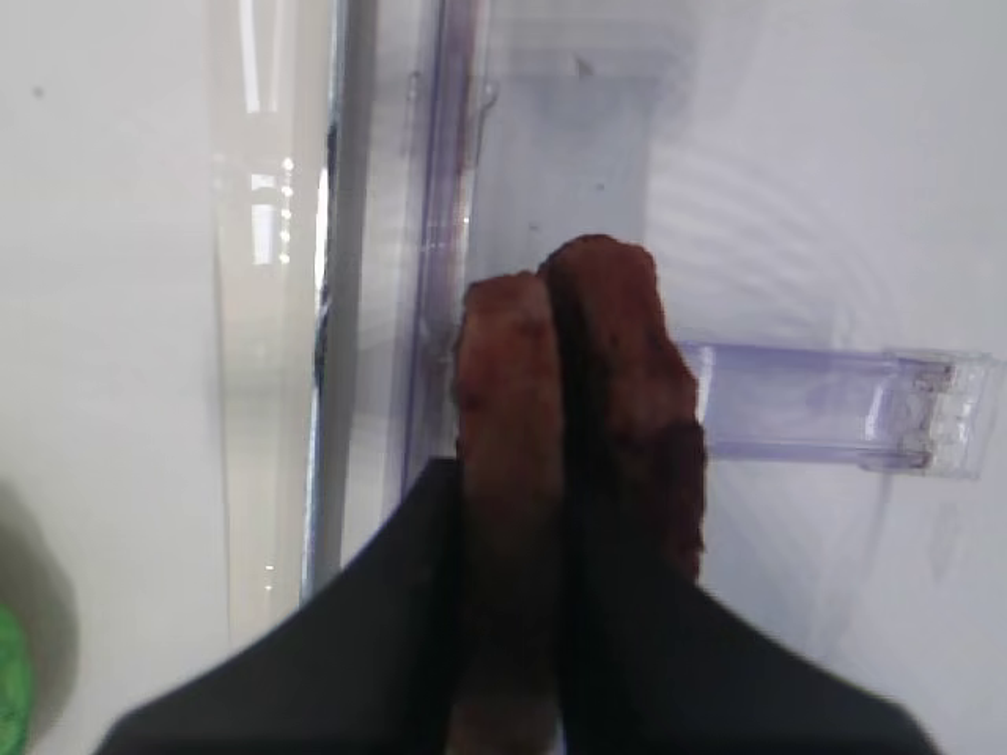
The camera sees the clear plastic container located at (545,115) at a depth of 19.3 cm.
